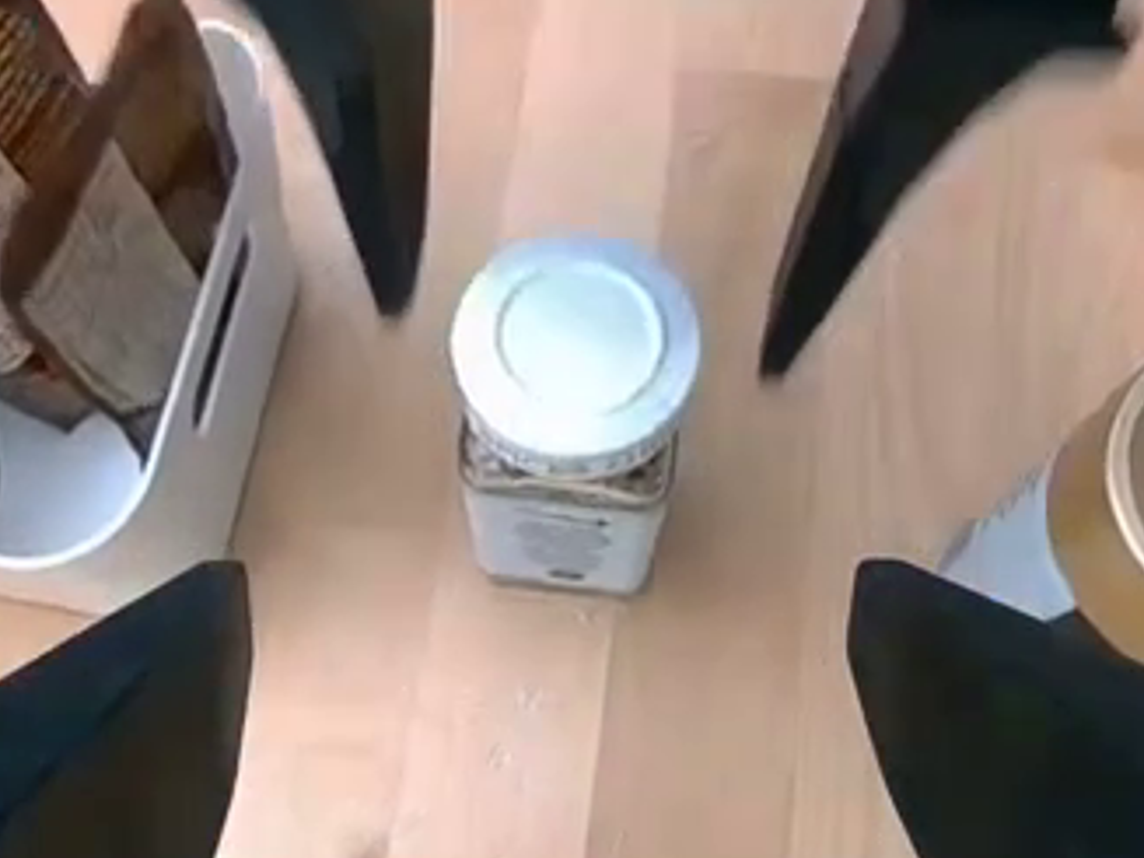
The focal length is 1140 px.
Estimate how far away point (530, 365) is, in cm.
19.9
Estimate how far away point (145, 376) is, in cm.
25.1
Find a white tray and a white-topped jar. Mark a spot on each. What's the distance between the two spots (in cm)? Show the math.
White tray: pixel (68, 506), depth ~ 30.7 cm
White-topped jar: pixel (575, 320), depth ~ 20.2 cm
Gap across the image ~ 13.1 cm
Depth gap = 30.7 - 20.2 = 10.5 cm
Distance = sqrt(gap across the image**2 + depth gap**2) = sqrt(13.1**2 + 10.5**2) = 16.8 cm
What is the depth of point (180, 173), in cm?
24.6
